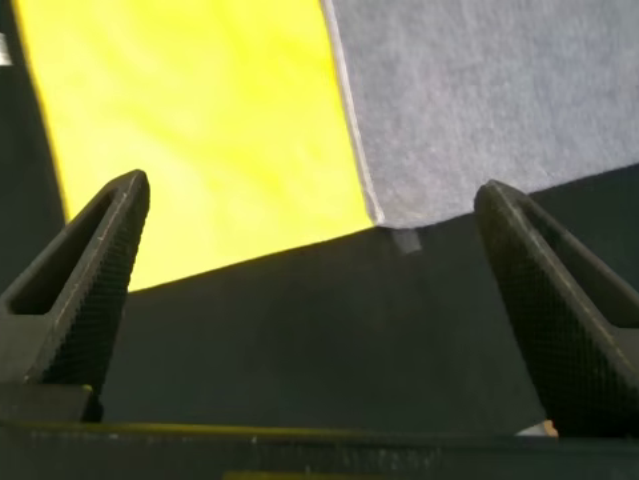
Input: the depth at the point at <120, 132>? Tell me briefly.
Output: It's 29.9 cm away.
Input: What depth would a depth sensor at the camera report for the point at <370, 328>? Tell me briefly.
Output: Around 33.8 cm.
Input: Compared with the point at <625, 314>, is the point at <109, 31> farther from the camera? Return a boolean.
Output: True
Input: distance from camera to the point at <401, 336>? Tell me briefly.
Output: Approximately 34.3 cm.
Input: The point at <370, 328> to the point at <591, 72>, how far? Tell me briefly.
Output: Straight line: 29.4 cm.
